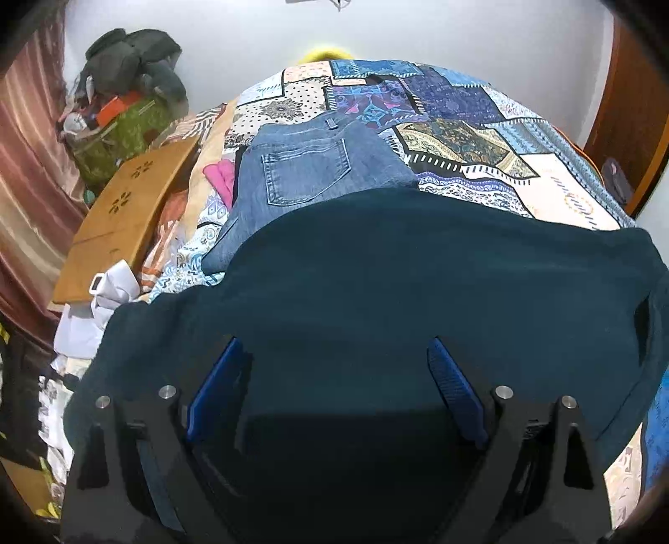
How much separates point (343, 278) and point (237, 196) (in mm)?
249

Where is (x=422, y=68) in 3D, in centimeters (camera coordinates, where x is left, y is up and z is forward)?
(-24.7, 57.2, 53.4)

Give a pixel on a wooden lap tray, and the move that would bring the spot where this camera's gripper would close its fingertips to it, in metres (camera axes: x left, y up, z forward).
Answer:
(121,222), offset (0.453, 0.135, 0.269)

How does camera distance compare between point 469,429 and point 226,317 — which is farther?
point 226,317

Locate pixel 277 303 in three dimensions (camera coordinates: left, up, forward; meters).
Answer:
(0.033, -0.019, 0.145)

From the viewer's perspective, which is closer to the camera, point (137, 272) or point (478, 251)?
point (478, 251)

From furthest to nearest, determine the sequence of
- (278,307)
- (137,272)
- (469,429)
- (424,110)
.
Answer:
1. (424,110)
2. (137,272)
3. (278,307)
4. (469,429)

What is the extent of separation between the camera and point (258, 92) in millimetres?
528

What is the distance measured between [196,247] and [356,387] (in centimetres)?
28.0

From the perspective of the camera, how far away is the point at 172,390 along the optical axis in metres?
0.066

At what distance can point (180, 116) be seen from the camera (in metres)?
1.194

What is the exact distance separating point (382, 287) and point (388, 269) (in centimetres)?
1.3

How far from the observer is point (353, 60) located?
571 millimetres

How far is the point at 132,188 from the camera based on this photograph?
1.536 feet

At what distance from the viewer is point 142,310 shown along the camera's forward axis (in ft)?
0.595

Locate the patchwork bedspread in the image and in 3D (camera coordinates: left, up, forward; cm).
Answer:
(460, 138), at (-19.3, 20.2, 32.5)

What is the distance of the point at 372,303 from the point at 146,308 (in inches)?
7.69

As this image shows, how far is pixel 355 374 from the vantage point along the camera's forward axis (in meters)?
0.115

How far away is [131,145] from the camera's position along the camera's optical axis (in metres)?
0.888
